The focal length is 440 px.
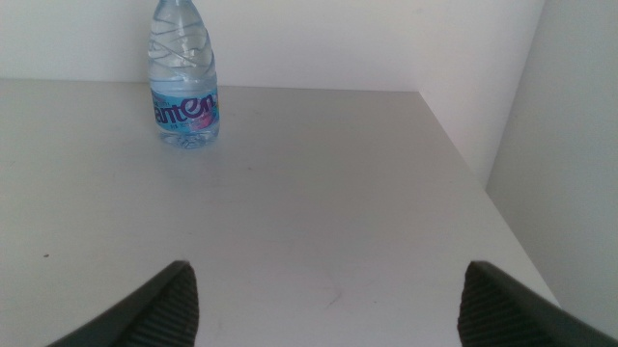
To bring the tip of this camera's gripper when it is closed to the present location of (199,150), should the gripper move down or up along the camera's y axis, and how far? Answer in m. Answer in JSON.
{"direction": "up", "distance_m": 0.059}

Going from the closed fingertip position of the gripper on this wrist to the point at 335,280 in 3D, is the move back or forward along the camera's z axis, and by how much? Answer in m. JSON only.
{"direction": "forward", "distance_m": 0.198}

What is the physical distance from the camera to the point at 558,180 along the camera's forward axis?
22.33 inches

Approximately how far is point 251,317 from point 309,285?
48mm

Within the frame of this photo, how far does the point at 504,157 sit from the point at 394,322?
51.8cm

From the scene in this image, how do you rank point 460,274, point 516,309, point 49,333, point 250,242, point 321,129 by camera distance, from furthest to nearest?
point 321,129 > point 250,242 > point 460,274 > point 49,333 > point 516,309

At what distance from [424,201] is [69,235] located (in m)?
0.307

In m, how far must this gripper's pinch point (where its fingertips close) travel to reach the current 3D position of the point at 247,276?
0.207

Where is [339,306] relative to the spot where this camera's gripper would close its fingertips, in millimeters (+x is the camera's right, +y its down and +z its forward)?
(17, 57, 176)

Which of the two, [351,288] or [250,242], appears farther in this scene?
[250,242]

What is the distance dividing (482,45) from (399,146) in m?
0.242

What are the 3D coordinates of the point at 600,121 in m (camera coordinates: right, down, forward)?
(0.334, -0.061, 0.491)

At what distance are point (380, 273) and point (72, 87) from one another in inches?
20.45

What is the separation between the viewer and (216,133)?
1.630ft

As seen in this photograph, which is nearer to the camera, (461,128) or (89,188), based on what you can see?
(89,188)

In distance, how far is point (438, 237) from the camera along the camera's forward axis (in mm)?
365

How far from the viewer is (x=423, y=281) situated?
1.047ft

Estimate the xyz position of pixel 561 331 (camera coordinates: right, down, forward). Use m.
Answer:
(0.047, 0.028, 0.080)

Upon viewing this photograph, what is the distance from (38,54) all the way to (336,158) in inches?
16.75

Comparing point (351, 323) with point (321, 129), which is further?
point (321, 129)

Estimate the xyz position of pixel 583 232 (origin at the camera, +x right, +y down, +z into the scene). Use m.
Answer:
(0.331, 0.067, 0.516)

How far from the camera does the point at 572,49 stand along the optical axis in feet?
1.772

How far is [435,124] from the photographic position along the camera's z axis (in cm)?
56.9

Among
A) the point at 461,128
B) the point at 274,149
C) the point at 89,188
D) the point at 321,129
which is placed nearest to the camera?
the point at 89,188

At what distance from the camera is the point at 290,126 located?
54.2 centimetres

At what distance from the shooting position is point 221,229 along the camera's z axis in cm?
36.1

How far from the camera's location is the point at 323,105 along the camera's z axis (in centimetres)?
60.8
